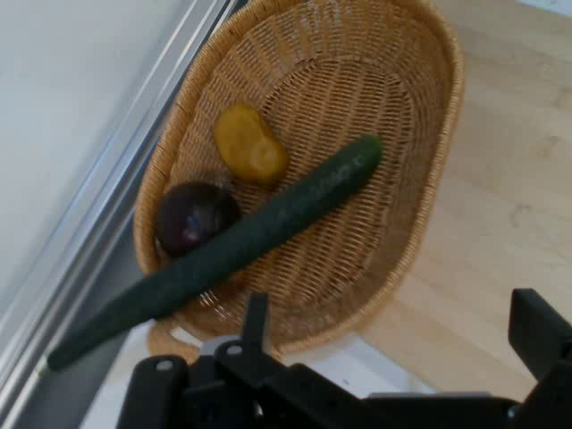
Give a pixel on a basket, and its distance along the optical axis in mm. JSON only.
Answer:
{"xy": [447, 134], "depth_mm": 419}

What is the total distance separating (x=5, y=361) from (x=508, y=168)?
1.755 feet

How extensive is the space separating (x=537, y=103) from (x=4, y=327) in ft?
1.913

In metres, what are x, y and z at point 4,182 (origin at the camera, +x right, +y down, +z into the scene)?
(-0.310, -0.034, 0.600)

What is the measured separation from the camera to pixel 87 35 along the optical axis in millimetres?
622

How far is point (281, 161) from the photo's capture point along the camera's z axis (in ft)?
1.675

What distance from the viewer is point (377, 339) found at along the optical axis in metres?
0.450

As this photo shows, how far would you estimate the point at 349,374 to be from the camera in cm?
44.6

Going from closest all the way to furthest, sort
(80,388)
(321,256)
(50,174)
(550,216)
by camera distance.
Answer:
1. (550,216)
2. (321,256)
3. (80,388)
4. (50,174)

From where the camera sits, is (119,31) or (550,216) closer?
(550,216)

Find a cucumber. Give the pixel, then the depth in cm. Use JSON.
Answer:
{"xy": [241, 241], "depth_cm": 44.5}

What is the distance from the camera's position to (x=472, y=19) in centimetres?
53.8

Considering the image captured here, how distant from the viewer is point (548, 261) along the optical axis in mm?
428

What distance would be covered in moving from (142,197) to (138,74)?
253 millimetres

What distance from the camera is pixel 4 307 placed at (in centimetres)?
60.7

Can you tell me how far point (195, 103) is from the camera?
543 millimetres

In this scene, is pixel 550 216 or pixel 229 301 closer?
pixel 550 216

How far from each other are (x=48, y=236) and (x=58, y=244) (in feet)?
0.064

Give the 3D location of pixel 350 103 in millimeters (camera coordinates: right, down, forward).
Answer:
(65, -112, 546)
